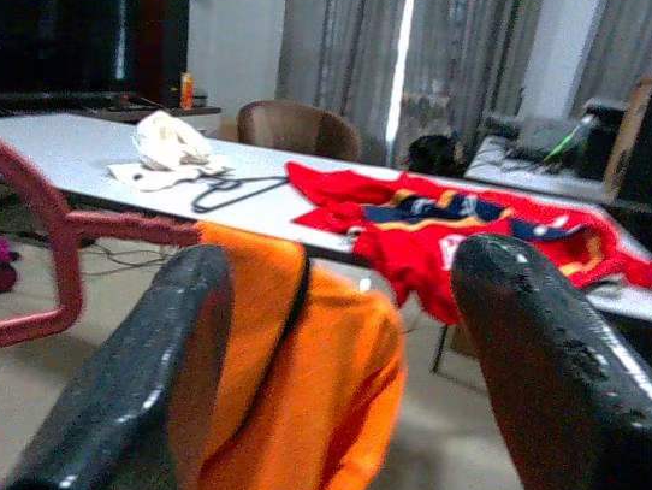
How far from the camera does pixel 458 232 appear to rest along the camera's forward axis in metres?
0.762

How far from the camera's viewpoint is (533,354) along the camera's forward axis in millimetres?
72

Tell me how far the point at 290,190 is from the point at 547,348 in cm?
95.8

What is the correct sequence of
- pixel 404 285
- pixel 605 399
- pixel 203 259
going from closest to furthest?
pixel 605 399 → pixel 203 259 → pixel 404 285

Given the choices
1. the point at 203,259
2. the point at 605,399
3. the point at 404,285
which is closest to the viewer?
the point at 605,399

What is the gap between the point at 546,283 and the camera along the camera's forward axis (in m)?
0.077

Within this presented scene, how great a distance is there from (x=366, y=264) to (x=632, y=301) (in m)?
0.376

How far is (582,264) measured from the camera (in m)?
0.731

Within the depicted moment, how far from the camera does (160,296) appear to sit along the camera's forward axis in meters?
0.074

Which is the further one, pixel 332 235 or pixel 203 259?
pixel 332 235

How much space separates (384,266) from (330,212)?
216 mm

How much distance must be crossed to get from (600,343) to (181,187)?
96.0 centimetres

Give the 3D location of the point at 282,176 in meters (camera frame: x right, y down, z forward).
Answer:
(-0.103, -0.159, 1.114)

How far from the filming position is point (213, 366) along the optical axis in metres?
0.081

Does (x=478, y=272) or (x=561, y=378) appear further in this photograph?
(x=478, y=272)

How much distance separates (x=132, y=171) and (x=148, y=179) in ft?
0.217

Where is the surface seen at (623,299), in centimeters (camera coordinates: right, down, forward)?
(41.8, 7.6, 68.8)

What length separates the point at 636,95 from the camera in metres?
1.307

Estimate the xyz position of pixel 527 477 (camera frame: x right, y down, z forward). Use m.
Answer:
(0.032, 0.036, 0.077)

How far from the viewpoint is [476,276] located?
91 millimetres

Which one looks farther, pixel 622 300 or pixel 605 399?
pixel 622 300

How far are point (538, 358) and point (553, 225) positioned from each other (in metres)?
0.782

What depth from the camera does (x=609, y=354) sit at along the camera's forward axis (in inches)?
2.51
